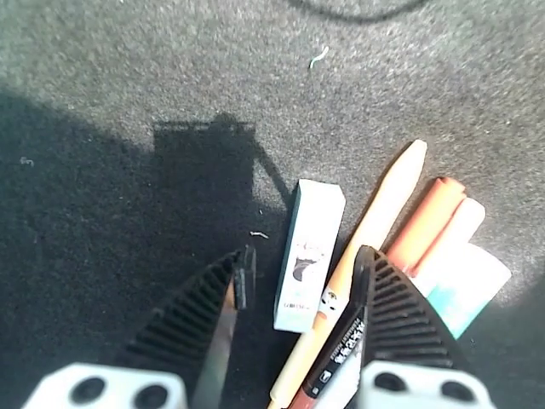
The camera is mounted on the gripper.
The real-world width of the box at pixel (320, 202) is close to 19 mm.
A ruler laid along the box at pixel (320, 202) would read about 65 mm.
Along the camera's viewing axis, the box at pixel (320, 202) is 148 mm out.
